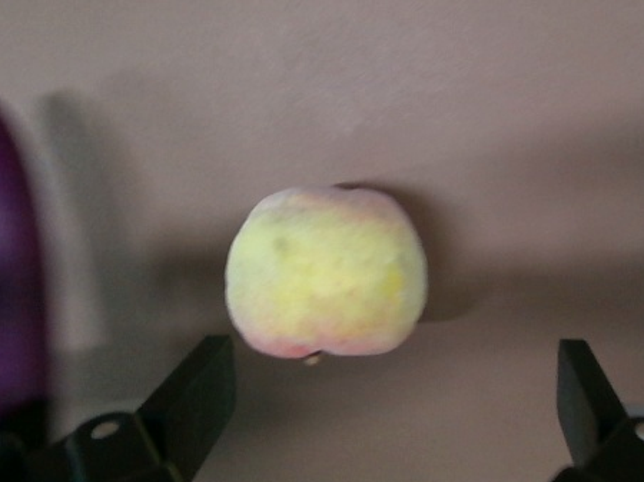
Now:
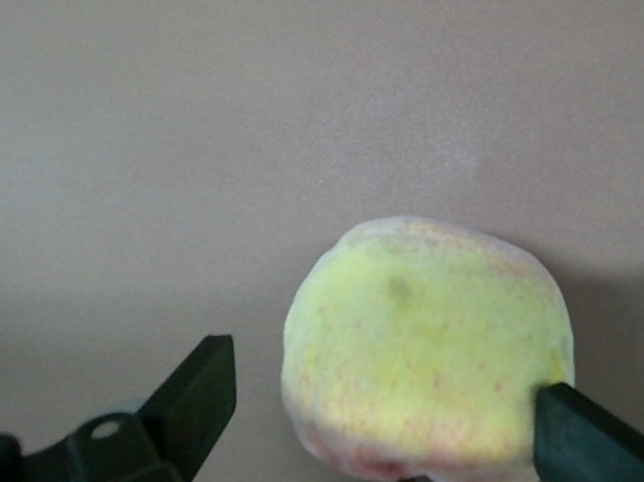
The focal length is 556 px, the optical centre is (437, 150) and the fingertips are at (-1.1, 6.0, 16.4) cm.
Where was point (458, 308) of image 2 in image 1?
[318, 251]
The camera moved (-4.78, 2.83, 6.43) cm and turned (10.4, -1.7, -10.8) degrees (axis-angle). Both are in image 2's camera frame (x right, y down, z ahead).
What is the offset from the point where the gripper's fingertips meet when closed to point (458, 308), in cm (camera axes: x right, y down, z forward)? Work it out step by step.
In image 1: (318, 251)
Lens distortion: small
Without the rotation = (318, 251) rotated by (-10.4, 1.7, 10.8) degrees = (303, 334)
Parallax in x = 303 − 458 = -155 px
Pixels from centre = 303 − 437 = -134 px
Depth = (focal length × move right − pixels from centre × move ahead) / parallax = (556 × (-4.78) − (-134) × 6.43) / (-155) = (-2657.68 − (-861.62)) / (-155) = -1796.06 / (-155) = 11.6 cm
Right of the camera = (x − centre x) × depth / focal length = (458 − 437) × 11.6 / 556 = 0.4 cm
Down from the camera = (y − centre y) × depth / focal length = (308 − 150) × 11.6 / 556 = 3.3 cm
Offset = (right, down, depth) − fingertips = (0.4, 3.3, 11.6) − (-1.1, 6.0, 16.4) = (1.5, -2.7, -4.8) cm
Is that point where the fingertips would close? no
